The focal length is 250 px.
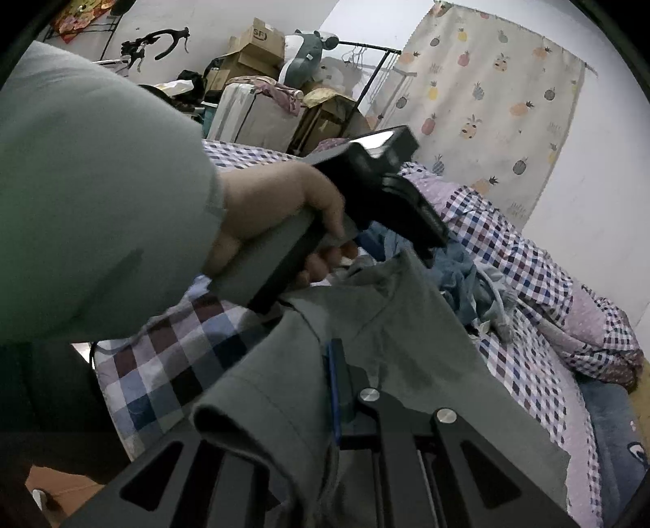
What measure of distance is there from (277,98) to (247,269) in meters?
1.278

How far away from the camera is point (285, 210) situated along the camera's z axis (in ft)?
0.473

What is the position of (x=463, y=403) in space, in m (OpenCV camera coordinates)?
(0.143, 0.122, 0.199)

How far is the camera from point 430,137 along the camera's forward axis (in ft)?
3.911

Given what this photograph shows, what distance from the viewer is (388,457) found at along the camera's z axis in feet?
0.170

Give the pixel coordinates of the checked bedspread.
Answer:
(162, 365)

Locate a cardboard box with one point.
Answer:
(260,39)

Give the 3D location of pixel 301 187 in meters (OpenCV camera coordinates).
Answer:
(-0.011, -0.057, 0.146)

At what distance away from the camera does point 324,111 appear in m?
1.256

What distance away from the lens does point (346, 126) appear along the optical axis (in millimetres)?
1381

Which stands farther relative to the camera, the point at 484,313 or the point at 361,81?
the point at 361,81

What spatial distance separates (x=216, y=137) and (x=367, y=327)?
4.479 feet

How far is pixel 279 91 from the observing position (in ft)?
3.269

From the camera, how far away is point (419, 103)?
1.166m

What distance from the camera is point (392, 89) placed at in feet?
4.047

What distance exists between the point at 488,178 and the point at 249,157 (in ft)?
3.935

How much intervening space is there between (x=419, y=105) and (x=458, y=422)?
5.493 ft

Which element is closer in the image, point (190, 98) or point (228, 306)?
point (228, 306)

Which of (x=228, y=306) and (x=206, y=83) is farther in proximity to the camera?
(x=206, y=83)
